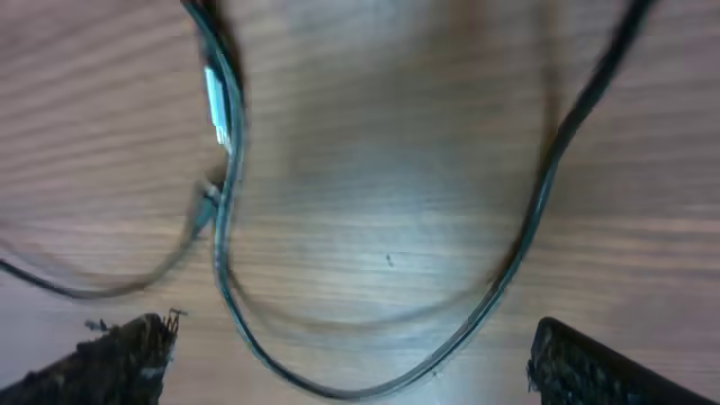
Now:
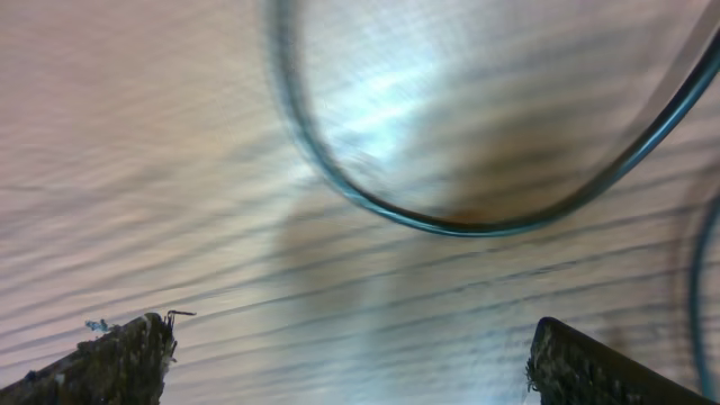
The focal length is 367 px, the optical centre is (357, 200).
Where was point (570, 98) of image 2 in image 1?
out of view
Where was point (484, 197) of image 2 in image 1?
out of view
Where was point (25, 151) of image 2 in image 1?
out of view
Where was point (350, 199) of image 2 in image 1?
out of view
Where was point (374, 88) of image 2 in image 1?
out of view
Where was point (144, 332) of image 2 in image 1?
on the gripper
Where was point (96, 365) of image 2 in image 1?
on the gripper
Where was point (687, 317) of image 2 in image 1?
out of view
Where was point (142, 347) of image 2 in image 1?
on the gripper
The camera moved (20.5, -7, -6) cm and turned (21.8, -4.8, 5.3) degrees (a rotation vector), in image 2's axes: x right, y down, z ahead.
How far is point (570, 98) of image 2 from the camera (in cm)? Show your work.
Same point in image 1: out of view, so can't triangulate
Depth by eye ≈ 11.9 cm
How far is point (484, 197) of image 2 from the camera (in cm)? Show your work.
Same point in image 1: out of view, so can't triangulate
Depth by eye ≈ 13.0 cm
